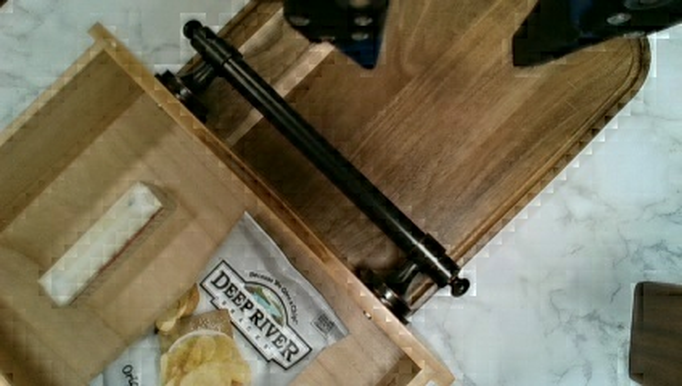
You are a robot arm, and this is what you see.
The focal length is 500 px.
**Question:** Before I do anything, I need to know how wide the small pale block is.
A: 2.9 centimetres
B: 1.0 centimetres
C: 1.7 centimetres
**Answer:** A

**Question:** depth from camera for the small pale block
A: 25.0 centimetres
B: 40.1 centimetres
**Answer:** B

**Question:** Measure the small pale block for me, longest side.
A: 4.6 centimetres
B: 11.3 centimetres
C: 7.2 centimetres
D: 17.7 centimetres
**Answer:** B

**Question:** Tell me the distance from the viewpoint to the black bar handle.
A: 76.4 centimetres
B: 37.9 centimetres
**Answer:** B

